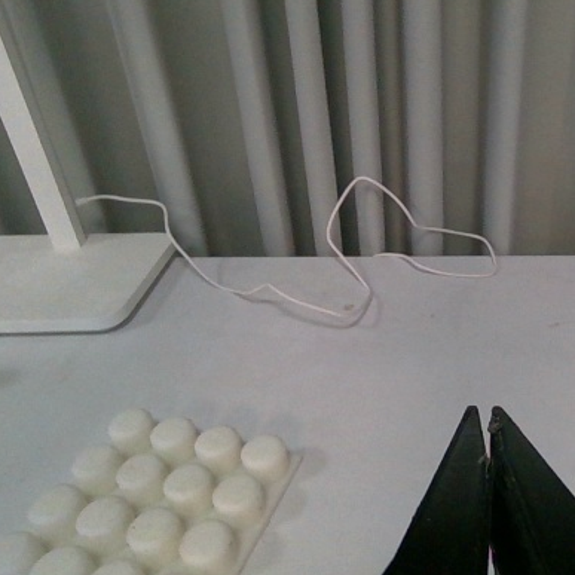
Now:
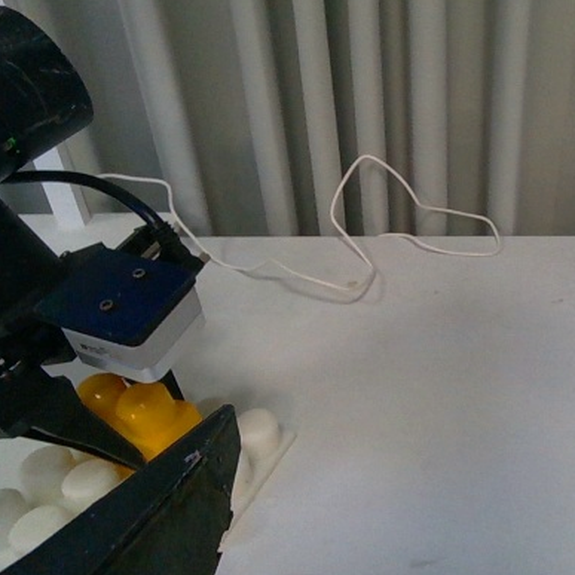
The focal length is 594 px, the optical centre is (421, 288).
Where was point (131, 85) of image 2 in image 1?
[125, 106]
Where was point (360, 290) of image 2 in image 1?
[356, 314]
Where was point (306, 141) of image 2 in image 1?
[302, 162]
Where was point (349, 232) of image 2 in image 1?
[345, 253]
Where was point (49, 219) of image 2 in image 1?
[44, 240]
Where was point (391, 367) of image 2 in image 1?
[388, 396]
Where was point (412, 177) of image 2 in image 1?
[407, 196]
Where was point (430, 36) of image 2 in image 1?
[425, 58]
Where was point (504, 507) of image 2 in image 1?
hidden
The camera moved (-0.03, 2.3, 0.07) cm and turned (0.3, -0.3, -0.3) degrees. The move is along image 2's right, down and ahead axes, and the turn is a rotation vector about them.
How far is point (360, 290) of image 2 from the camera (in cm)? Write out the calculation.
Match in image 1: (356, 314)
Lens distortion: small
Without the rotation = (356, 314) rotated by (-0.3, 0.3, 0.3) degrees = (359, 317)
Disparity in y = 317 - 290 = 27 px
Pixels from centre = 317 - 288 = 29 px
Depth = (focal length * move down - pixels from centre * move ahead) / disparity = (594 * 2.3 - 29 * 0.07) / 27 = (1366.2 - 2.03) / 27 = 1364.17 / 27 = 50.5 cm
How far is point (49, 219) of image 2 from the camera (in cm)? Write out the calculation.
Match in image 1: (44, 240)
Lens distortion: small
Without the rotation = (44, 240) rotated by (-0.3, 0.3, 0.3) degrees = (49, 241)
Disparity in y = 241 - 219 = 22 px
Pixels from centre = 241 - 288 = -47 px
Depth = (focal length * move down - pixels from centre * move ahead) / disparity = (594 * 2.3 - (-47) * 0.07) / 22 = (1366.2 - (-3.29)) / 22 = 1369.49 / 22 = 62.2 cm
